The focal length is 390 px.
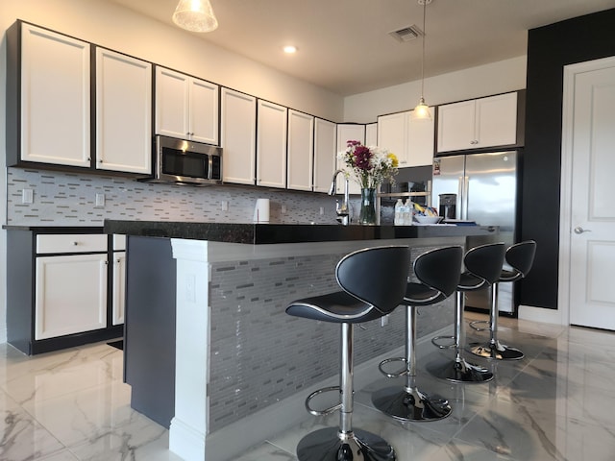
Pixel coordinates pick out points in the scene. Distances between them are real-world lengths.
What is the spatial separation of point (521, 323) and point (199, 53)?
4319mm

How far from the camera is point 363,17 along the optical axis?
12.1 ft

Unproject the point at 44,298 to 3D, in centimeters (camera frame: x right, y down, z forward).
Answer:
(-187, 48, 279)

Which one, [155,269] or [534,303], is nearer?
[155,269]

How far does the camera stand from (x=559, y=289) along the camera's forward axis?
3846mm

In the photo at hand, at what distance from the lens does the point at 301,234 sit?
137 cm

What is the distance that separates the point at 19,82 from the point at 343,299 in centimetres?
281

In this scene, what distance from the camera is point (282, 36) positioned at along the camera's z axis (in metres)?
4.13

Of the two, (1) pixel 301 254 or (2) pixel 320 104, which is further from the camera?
(2) pixel 320 104

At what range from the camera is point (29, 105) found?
282 centimetres

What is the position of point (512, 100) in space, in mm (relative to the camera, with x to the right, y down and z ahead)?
(2226, -1413, 4262)

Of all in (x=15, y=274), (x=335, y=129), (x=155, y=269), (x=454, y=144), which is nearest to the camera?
(x=155, y=269)

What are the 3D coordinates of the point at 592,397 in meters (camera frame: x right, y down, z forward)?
(1.61, 0.94, 2.22)

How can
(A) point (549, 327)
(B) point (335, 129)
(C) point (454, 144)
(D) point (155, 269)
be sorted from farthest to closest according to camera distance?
(B) point (335, 129), (C) point (454, 144), (A) point (549, 327), (D) point (155, 269)

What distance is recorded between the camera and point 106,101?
3.23 m

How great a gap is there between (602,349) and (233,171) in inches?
146

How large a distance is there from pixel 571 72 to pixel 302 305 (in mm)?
3861

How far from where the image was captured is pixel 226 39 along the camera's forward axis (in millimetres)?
4203

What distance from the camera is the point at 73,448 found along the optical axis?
1655 mm

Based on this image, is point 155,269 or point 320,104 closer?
point 155,269

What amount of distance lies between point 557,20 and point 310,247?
12.0 ft

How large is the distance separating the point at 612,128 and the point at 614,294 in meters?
1.52

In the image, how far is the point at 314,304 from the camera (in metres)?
1.48
